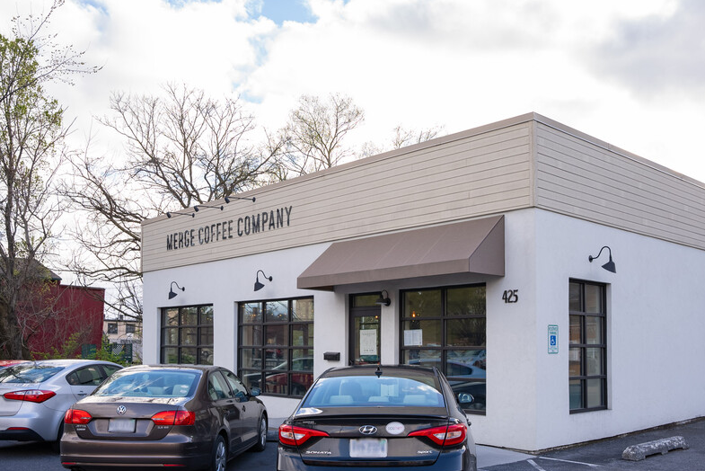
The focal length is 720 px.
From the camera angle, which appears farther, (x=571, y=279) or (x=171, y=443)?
(x=571, y=279)

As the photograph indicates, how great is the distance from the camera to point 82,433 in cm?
787

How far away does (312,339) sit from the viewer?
14.9 metres

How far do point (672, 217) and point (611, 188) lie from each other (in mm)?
2577

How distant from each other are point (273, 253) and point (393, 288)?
4.07 metres

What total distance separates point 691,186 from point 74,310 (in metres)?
27.9

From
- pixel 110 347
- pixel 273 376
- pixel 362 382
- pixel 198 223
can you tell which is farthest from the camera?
pixel 110 347

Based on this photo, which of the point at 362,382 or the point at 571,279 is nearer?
the point at 362,382

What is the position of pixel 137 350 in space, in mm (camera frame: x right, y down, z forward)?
(-11003, 5872, 37115)

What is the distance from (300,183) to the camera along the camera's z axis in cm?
1572

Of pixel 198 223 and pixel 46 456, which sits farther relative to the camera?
pixel 198 223

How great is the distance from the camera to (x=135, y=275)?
31521 mm

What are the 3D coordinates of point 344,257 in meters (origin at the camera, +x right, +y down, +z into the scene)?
(-0.15, 0.41, 13.52)

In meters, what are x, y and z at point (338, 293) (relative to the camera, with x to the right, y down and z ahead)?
(-0.28, 1.14, 14.14)

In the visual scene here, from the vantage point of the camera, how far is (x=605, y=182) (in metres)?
12.4

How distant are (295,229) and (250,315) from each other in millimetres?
2641

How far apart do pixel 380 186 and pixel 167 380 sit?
6.17 metres

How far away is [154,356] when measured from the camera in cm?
1988

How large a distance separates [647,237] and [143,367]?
30.7ft

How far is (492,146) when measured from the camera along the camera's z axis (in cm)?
1151

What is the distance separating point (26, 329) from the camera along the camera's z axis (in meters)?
23.5

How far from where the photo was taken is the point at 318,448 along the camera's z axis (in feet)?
19.2

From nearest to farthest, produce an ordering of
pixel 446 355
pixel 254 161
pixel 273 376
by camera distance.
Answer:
pixel 446 355, pixel 273 376, pixel 254 161
